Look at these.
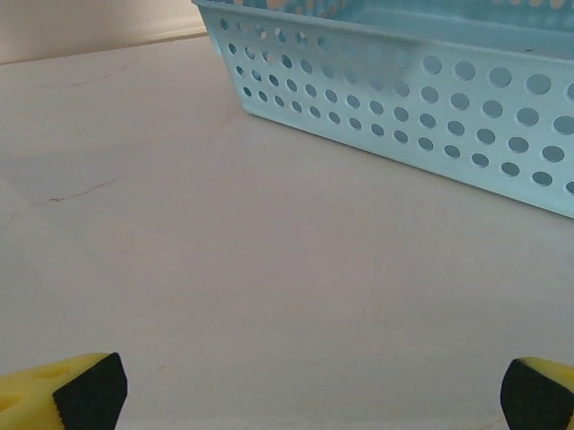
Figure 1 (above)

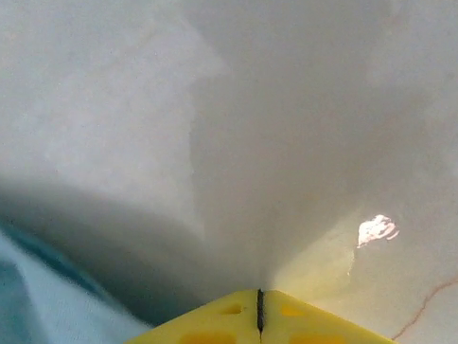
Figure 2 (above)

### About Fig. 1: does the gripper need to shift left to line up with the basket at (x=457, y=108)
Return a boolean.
false

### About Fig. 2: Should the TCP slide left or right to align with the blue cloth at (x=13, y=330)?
left

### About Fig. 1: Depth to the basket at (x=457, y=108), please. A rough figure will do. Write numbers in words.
eighteen centimetres

